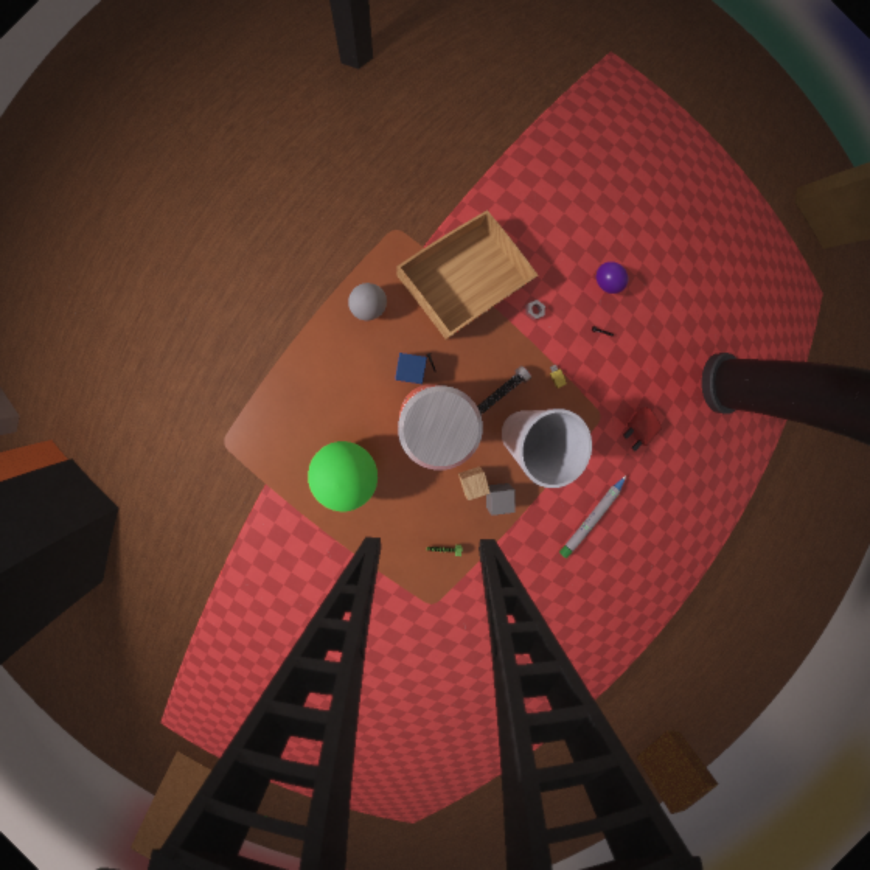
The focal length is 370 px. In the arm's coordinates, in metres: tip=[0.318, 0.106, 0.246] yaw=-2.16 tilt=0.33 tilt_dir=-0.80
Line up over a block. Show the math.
Block: pixel (410, 368)
Where the gripper would land: (414, 443)
Gap right in the image ≈ -0.003 m
Gap up in the image ≈ 0.060 m
Image right, in the arm's axes = (cos(yaw), sin(yaw)) = (cos(-2.16), sin(-2.16)) = (-0.556, -0.831)
Image up, in the arm's axes = (-sin(yaw), cos(yaw)) = (0.831, -0.556)
Move = gap right × image right + gap up × image up = -0.003 × (-0.556, -0.831) + 0.060 × (0.831, -0.556) = (0.052, -0.031) m
Target = tip + move = (0.318, 0.106) + (0.052, -0.031) = (0.370, 0.075) m
Length of the move = √(0.052² + (-0.031)²) = 0.061 m
Lined up before moving (within 0.02 m)? 0.061 ≥ 0.02, so no
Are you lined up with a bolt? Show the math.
Bolt: pixel (505, 389)
Where the gripper would land: (414, 443)
Gap right in the image ≈ 0.099 m
Gap up in the image ≈ 0.041 m
Image right, in the arm's axes = (cos(yaw), sin(yaw)) = (cos(-2.16), sin(-2.16)) = (-0.556, -0.831)
Image up, in the arm's axes = (-sin(yaw), cos(yaw)) = (0.831, -0.556)
Move = gap right × image right + gap up × image up = 0.099 × (-0.556, -0.831) + 0.041 × (0.831, -0.556) = (-0.021, -0.105) m
Target = tip + move = (0.318, 0.106) + (-0.021, -0.105) = (0.297, 0.001) m
Length of the move = √((-0.021)² + (-0.105)²) = 0.107 m
Lined up (within 0.02 m)? 0.107 ≥ 0.02, so no
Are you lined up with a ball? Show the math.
Ball: pixel (342, 476)
Where the gripper would land: (414, 443)
Gap right in the image ≈ -0.066 m
Gap up in the image ≈ -0.040 m
Image right, in the arm's axes = (cos(yaw), sin(yaw)) = (cos(-2.16), sin(-2.16)) = (-0.556, -0.831)
Image up, in the arm's axes = (-sin(yaw), cos(yaw)) = (0.831, -0.556)
Move = gap right × image right + gap up × image up = -0.066 × (-0.556, -0.831) + (-0.040) × (0.831, -0.556) = (0.003, 0.077) m
Target = tip + move = (0.318, 0.106) + (0.003, 0.077) = (0.321, 0.183) m
Length of the move = √(0.003² + 0.077²) = 0.077 m
Lined up (within 0.02 m)? 0.077 ≥ 0.02, so no
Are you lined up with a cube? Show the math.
Cube: pixel (501, 499)
Where the gripper would land: (414, 443)
Gap right in the image ≈ 0.097 m
Gap up in the image ≈ -0.078 m
Image right, in the arm's axes = (cos(yaw), sin(yaw)) = (cos(-2.16), sin(-2.16)) = (-0.556, -0.831)
Image up, in the arm's axes = (-sin(yaw), cos(yaw)) = (0.831, -0.556)
Move = gap right × image right + gap up × image up = 0.097 × (-0.556, -0.831) + (-0.078) × (0.831, -0.556) = (-0.119, -0.037) m
Target = tip + move = (0.318, 0.106) + (-0.119, -0.037) = (0.199, 0.069) m
Length of the move = √((-0.119)² + (-0.037)²) = 0.125 m
Lined up (within 0.02 m)? 0.125 ≥ 0.02, so no
